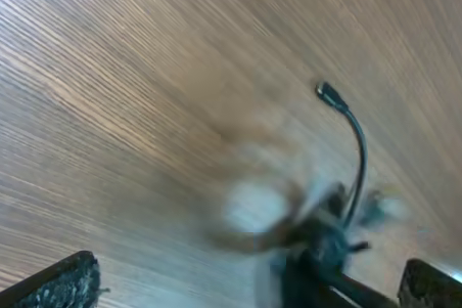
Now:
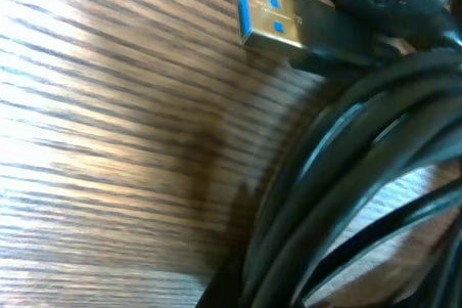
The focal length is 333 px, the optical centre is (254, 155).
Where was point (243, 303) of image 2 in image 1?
on the gripper
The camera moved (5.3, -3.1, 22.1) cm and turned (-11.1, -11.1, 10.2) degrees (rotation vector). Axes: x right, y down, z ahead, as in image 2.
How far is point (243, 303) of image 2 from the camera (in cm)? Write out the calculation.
Same point in image 1: it moves with the camera, so can't triangulate
Estimated depth ≈ 7.2 cm
